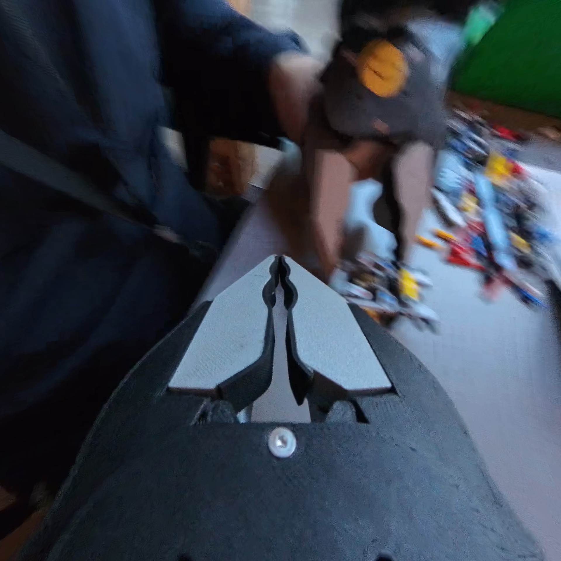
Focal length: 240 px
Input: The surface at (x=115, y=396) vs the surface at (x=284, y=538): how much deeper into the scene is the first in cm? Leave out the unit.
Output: 2.4
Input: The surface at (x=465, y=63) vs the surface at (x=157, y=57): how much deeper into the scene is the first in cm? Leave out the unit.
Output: 5.7
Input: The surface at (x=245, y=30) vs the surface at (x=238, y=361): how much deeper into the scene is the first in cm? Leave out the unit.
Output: 15.3
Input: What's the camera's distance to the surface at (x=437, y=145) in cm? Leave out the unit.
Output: 16.3
